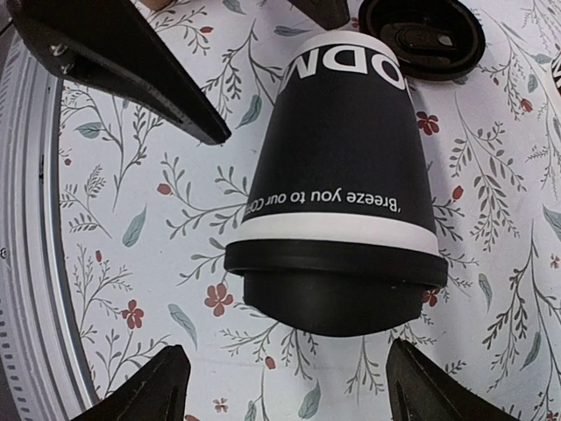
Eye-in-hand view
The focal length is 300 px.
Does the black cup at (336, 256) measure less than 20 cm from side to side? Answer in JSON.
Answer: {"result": true}
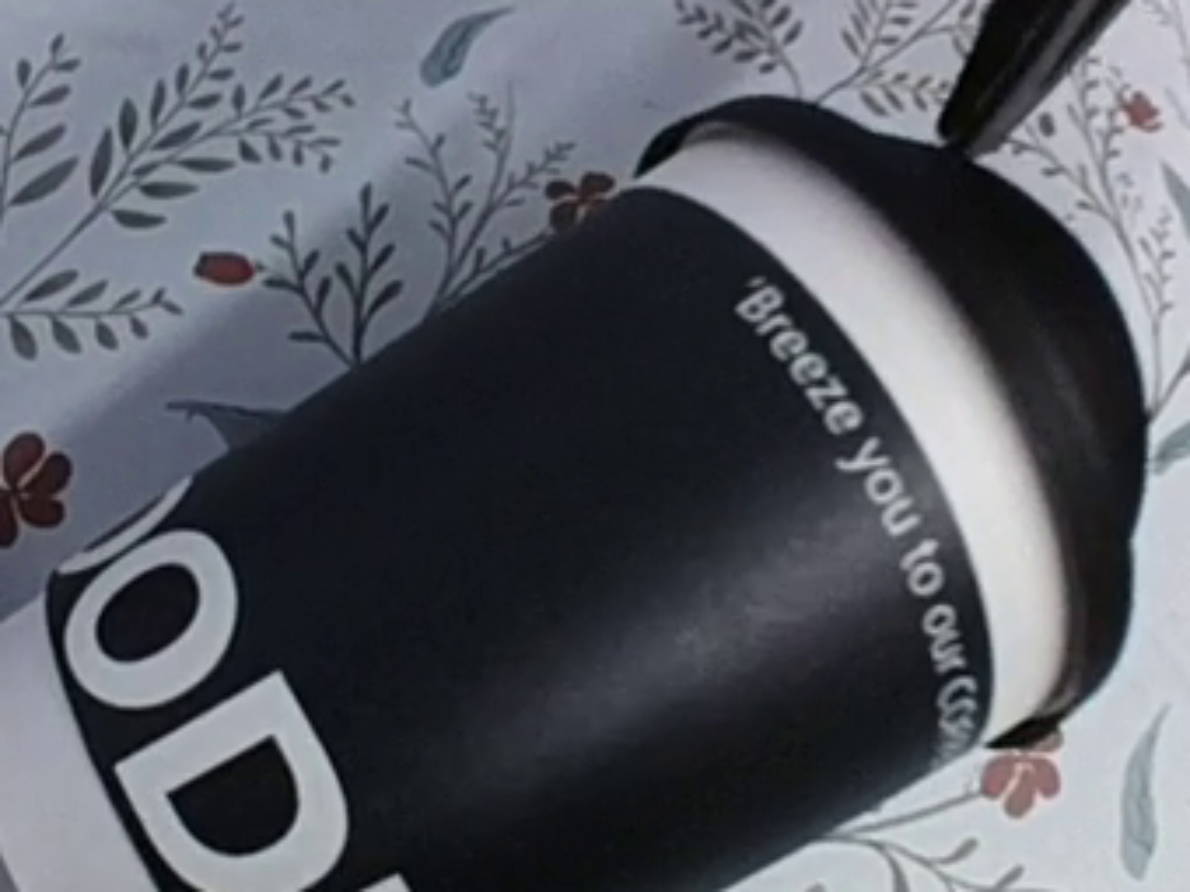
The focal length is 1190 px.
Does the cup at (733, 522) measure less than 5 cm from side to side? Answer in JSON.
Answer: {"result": false}
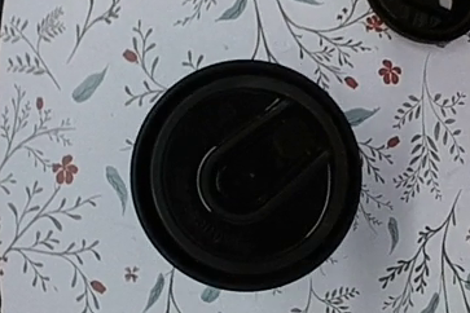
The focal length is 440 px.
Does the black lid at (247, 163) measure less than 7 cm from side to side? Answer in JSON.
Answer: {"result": false}
